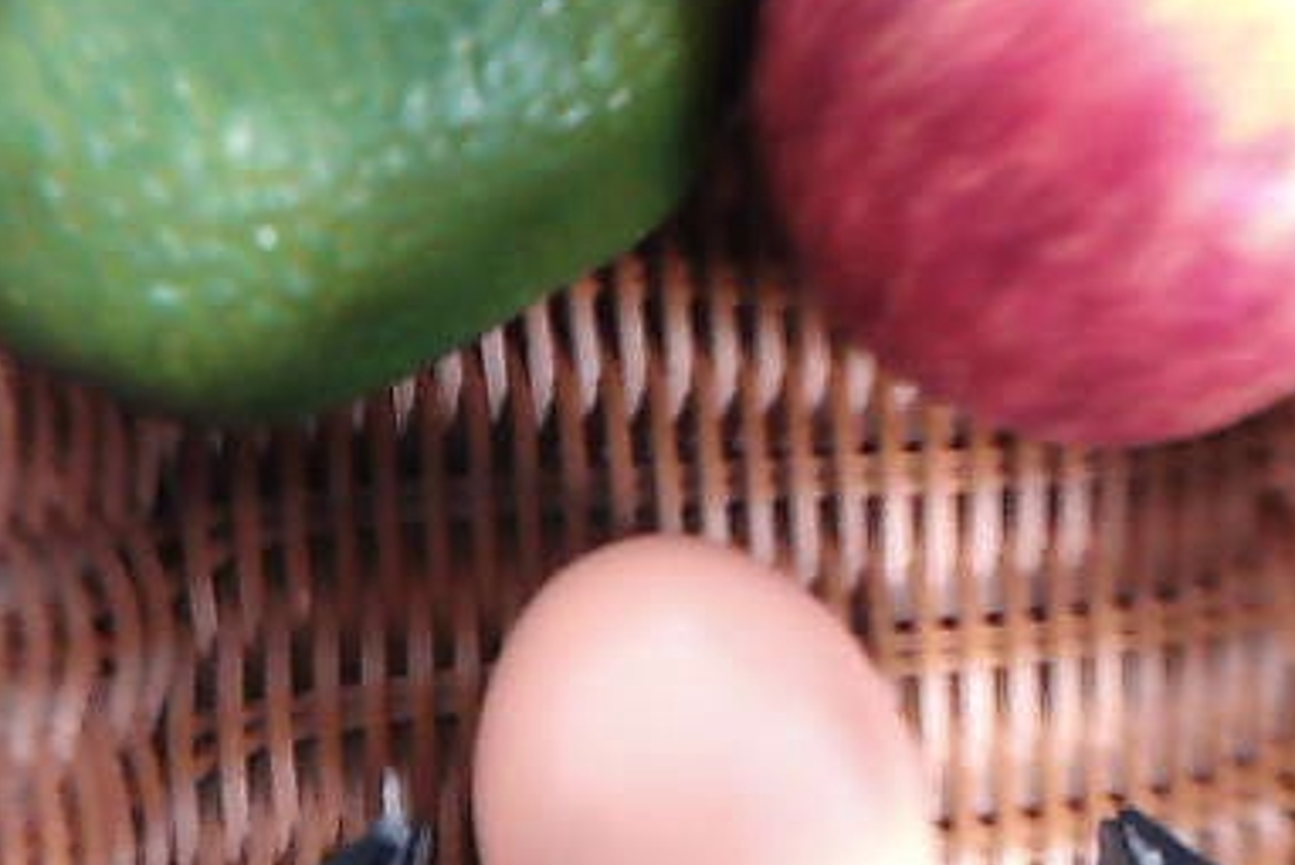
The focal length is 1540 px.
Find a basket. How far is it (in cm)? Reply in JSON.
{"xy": [35, 673], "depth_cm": 15.5}
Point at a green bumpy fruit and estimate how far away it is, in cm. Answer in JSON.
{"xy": [361, 62], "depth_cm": 12.5}
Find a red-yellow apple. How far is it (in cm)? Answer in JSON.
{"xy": [1188, 5], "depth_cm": 11.5}
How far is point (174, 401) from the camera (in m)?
0.139
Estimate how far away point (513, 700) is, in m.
0.147
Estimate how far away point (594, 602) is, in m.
0.147
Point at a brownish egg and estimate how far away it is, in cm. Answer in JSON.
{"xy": [706, 836], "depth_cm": 14.0}
